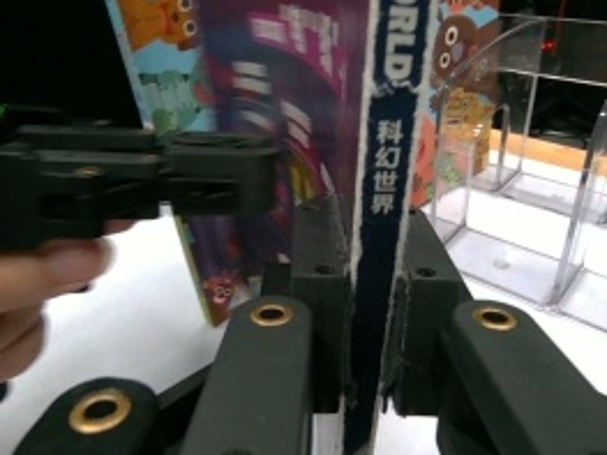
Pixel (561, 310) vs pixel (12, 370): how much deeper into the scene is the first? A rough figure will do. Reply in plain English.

Pixel (561, 310) sits 0.09 m further back.

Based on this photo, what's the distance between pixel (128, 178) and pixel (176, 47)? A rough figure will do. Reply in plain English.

Around 0.09 m.

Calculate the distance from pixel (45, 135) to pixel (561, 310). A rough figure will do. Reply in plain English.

That's roughly 0.27 m.

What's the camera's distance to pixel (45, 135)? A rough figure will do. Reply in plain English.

I'd say 0.18 m.

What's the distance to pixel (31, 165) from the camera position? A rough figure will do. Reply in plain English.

Close to 0.14 m.

